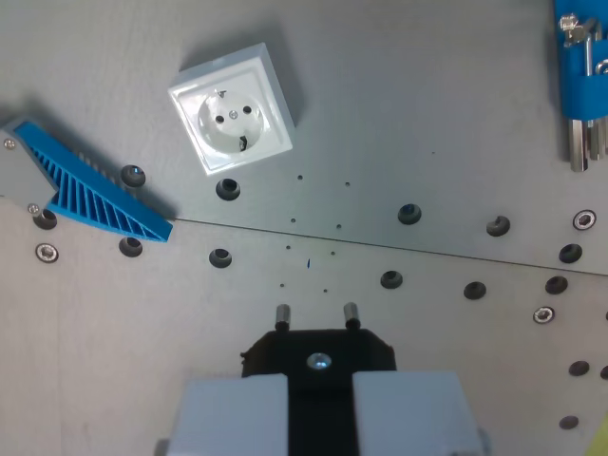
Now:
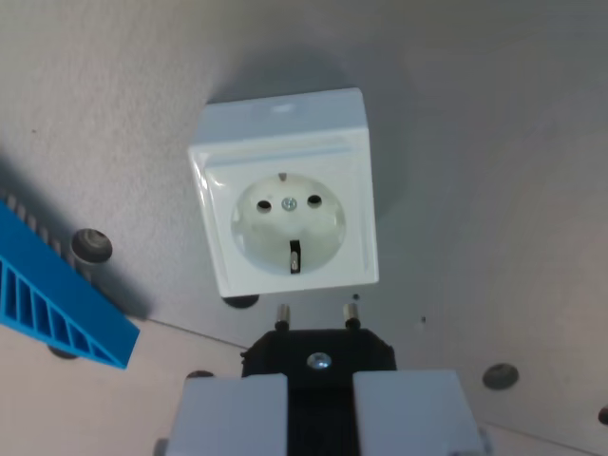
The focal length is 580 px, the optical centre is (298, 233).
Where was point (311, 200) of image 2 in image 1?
[245, 110]
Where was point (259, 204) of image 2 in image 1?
[217, 118]
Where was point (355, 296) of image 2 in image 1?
[300, 177]
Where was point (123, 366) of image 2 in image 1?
[166, 240]
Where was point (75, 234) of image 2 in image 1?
[121, 170]
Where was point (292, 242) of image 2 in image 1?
[241, 137]
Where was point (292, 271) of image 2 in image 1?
[241, 150]
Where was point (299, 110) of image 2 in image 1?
[227, 60]
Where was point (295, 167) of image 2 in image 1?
[225, 87]
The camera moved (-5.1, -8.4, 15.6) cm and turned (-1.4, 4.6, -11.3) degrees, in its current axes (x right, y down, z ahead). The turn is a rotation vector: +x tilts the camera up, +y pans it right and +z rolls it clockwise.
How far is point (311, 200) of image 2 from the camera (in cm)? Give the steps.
In image 1: (245, 110)
Lens distortion: small
Without the rotation = (245, 110) rotated by (1.4, -4.6, 11.3) degrees = (225, 81)
Parallax in y = 81 - 200 = -119 px
Pixels from centre = 81 - 233 = -152 px
Depth = (focal length * move down - pixels from centre * move ahead) / parallax = (580 * (-8.4) - (-152) * 15.6) / (-119) = (-4872 - (-2371.2)) / (-119) = -2500.8 / (-119) = 21.0 cm
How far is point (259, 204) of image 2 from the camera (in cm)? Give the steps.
In image 1: (217, 118)
Lens distortion: small
Without the rotation = (217, 118) rotated by (1.4, -4.6, 11.3) degrees = (195, 83)
Parallax in y = 83 - 204 = -121 px
Pixels from centre = 83 - 233 = -150 px
Depth = (focal length * move down - pixels from centre * move ahead) / parallax = (580 * (-8.4) - (-150) * 15.6) / (-121) = (-4872 - (-2340)) / (-121) = -2532 / (-121) = 20.9 cm
